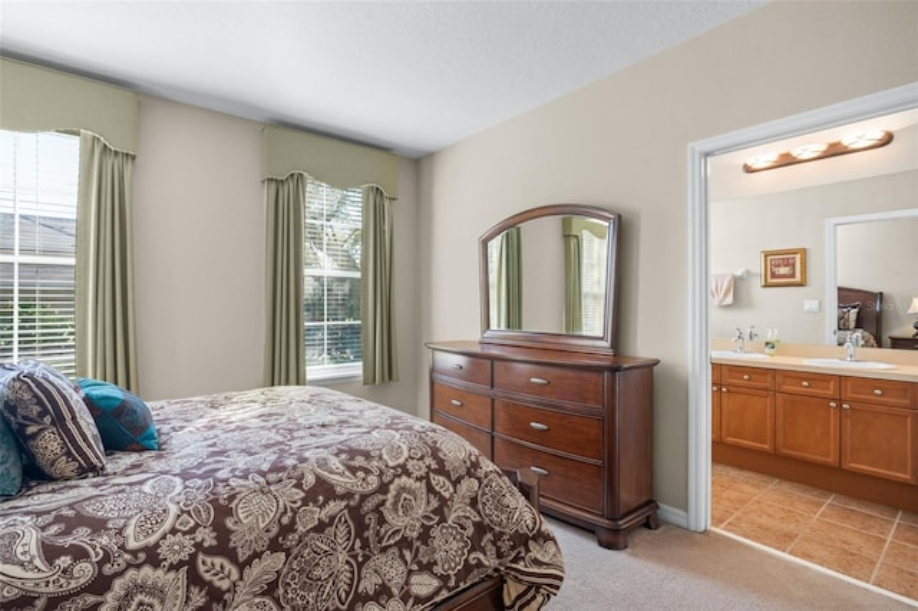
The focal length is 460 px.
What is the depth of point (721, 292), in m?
4.250
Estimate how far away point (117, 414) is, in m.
1.524
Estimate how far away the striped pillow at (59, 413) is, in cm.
125.5
